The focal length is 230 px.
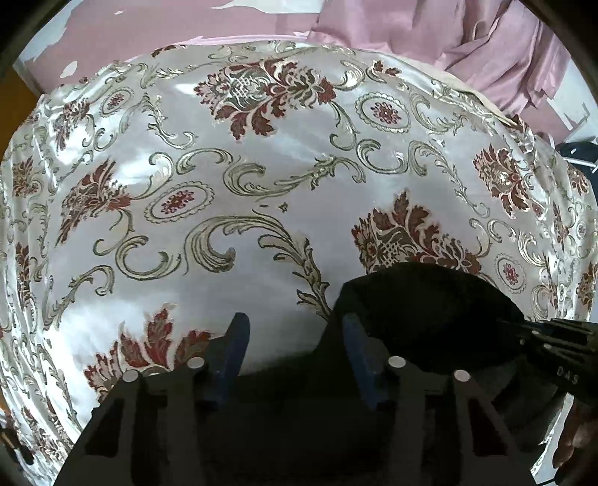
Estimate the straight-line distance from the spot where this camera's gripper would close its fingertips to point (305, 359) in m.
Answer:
0.060

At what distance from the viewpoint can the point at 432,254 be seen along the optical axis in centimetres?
24.7

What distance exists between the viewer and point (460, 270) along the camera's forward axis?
0.751 feet

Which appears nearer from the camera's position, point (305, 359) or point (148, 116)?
point (305, 359)

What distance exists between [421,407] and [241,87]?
35.5 centimetres

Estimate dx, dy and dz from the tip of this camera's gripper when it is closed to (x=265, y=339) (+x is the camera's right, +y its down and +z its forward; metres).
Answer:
(-0.022, 0.026, 0.035)

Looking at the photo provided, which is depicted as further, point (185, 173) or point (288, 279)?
point (185, 173)

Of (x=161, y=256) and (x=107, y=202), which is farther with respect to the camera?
(x=107, y=202)

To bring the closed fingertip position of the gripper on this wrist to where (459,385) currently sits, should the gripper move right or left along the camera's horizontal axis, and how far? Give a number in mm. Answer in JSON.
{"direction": "right", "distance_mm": 59}

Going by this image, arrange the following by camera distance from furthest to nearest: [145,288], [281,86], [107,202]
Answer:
[281,86], [107,202], [145,288]

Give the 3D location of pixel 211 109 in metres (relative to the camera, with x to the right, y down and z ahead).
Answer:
(-0.114, -0.203, 0.248)

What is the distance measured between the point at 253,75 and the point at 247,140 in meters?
0.106

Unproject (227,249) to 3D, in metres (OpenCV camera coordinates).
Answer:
(-0.054, -0.008, 0.176)

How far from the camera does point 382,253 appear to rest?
0.839 ft

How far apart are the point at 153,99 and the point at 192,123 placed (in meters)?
0.089

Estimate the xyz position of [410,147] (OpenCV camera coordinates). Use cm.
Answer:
(15.9, -15.6, 26.2)

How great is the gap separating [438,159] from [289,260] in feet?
0.907

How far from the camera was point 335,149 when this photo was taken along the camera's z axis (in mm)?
252

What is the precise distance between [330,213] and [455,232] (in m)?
0.183

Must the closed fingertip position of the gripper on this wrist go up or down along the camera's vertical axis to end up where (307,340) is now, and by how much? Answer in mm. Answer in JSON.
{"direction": "down", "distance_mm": 30}

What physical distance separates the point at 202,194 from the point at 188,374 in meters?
0.186

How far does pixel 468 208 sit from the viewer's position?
0.263m

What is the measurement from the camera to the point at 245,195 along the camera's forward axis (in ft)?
0.707

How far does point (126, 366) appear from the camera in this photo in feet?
0.441

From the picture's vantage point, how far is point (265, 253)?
7.19 inches

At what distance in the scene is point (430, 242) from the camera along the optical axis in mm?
252

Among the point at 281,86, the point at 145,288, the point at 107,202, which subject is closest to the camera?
the point at 145,288
